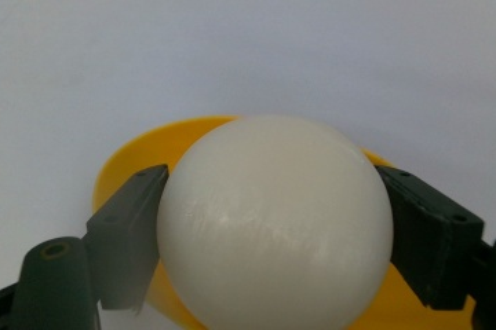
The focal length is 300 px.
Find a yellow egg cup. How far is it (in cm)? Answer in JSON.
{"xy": [132, 171], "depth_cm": 10.8}
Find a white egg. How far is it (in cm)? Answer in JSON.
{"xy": [273, 220], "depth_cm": 7.0}
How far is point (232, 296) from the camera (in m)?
0.07
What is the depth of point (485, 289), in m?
0.06
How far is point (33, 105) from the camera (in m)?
0.20
